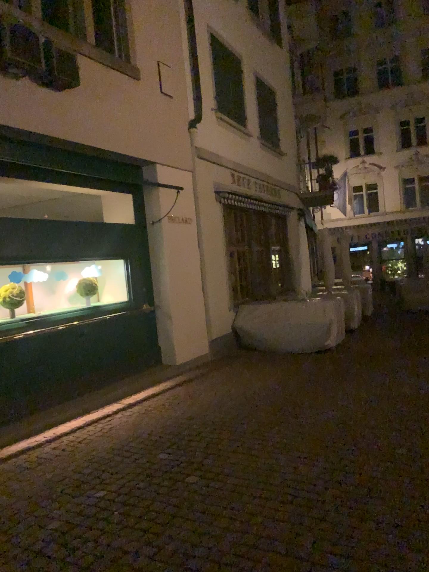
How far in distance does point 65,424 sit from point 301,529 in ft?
9.52

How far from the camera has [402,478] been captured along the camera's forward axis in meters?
3.48

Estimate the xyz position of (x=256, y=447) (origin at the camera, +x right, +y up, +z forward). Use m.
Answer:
(0.38, -1.46, 4.18)

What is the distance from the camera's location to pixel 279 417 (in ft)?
16.2

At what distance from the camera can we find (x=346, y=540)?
2734mm

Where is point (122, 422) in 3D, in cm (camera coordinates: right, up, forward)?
(-94, -148, 497)

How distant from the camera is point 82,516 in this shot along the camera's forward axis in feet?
10.4

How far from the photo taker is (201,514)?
309 centimetres

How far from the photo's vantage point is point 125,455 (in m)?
4.12

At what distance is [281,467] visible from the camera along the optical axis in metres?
3.74

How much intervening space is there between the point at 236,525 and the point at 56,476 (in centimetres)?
163

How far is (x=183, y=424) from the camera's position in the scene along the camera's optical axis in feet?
15.9

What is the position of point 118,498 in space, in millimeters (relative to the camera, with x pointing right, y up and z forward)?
(-672, -1544, 3373)

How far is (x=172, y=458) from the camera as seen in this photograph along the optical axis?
4023 millimetres
